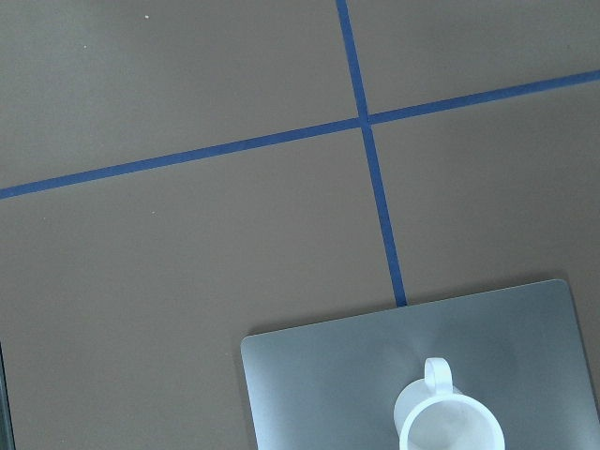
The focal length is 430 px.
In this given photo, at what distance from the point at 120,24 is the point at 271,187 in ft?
0.750

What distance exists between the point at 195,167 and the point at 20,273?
0.674ft

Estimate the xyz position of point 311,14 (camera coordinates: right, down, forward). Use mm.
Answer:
(12, -210, 430)

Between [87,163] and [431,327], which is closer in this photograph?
[431,327]

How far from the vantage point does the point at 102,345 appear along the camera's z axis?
42.4cm

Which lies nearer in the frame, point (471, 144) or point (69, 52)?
point (471, 144)

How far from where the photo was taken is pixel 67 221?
1.423 ft

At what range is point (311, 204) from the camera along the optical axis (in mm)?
421

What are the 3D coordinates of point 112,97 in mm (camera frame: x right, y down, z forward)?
(-188, -131, 438)

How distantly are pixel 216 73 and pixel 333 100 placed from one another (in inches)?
4.72

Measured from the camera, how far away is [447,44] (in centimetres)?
42.1

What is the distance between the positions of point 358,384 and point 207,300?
163 mm

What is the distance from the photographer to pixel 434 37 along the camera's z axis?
422 mm

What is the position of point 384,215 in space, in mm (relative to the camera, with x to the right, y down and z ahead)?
(81, -11, 416)

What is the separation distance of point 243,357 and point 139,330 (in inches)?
4.19

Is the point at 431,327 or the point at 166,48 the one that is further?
the point at 166,48

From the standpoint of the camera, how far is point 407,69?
16.61 inches

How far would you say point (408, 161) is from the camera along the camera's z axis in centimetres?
41.7

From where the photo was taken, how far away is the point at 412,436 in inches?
15.30

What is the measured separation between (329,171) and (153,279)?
0.662ft

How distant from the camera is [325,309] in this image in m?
0.414
